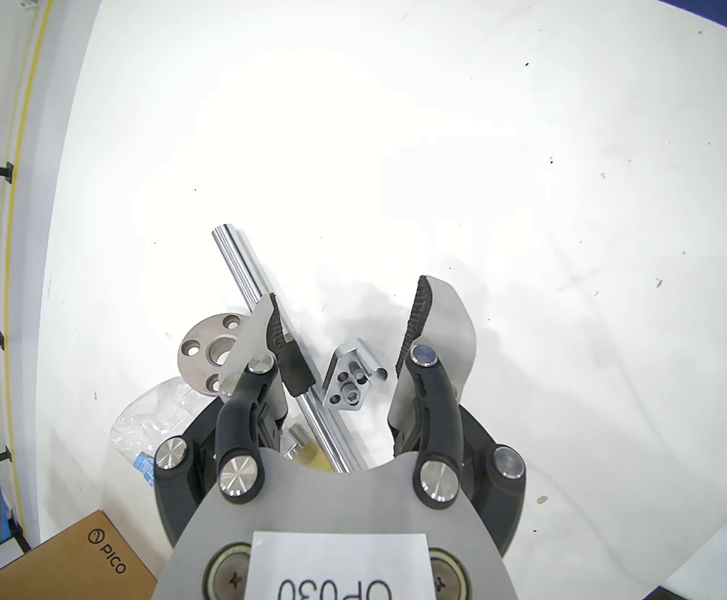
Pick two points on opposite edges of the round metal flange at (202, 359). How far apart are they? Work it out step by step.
True span ~ 4.8 cm
Edges: (191, 387), (221, 314)
Span in pixels = sqrt((221 - 191)**2 + (387 - 314)**2) = 79 px
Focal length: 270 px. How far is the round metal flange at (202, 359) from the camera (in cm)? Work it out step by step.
Distance = focal length * true span / span in pixels = 270 * 4.8 / 79 = 16.4 cm
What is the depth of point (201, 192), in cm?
20.3
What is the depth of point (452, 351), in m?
0.077
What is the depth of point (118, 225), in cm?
24.9
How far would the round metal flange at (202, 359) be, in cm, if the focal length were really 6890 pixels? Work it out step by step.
Distance = focal length * true span / span in pixels = 6890 * 4.8 / 79 = 418.6 cm
